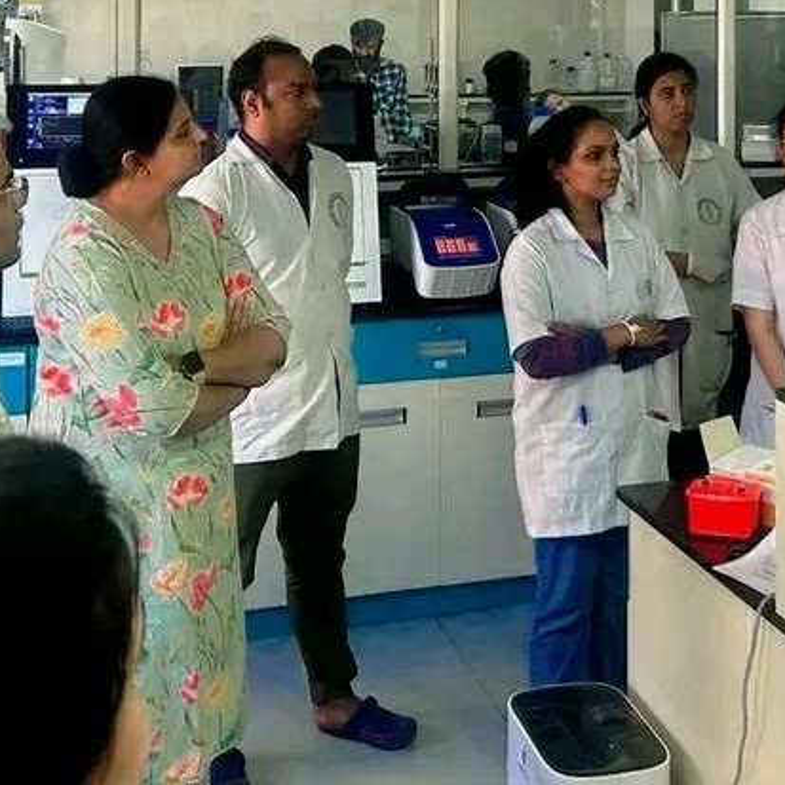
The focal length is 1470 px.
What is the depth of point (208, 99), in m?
5.102
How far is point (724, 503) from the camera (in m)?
2.303
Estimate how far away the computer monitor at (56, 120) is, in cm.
384.6
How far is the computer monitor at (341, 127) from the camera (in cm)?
419.9
